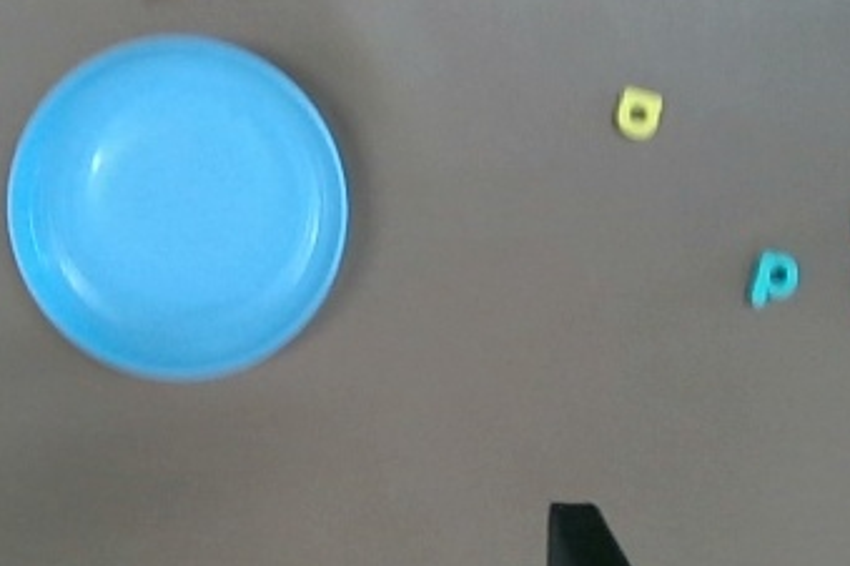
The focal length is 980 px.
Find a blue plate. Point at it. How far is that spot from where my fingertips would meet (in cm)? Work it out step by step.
Where the fingertips would meet: pixel (265, 525), depth ≈ 16.4 cm
Blue plate: pixel (176, 191), depth ≈ 58.3 cm
Forward = object depth - fingertip depth = 58.3 - 16.4 = 41.9 cm
Right of the fingertips ≈ -7.9 cm
Down from the fingertips ≈ -4.3 cm
Straight-line distance = √(forward² + right² + down²) = √(41.9² + (-7.9)² + (-4.3)²) = 42.9 cm
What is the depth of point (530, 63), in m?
0.584
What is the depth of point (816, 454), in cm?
59.9
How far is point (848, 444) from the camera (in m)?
0.598
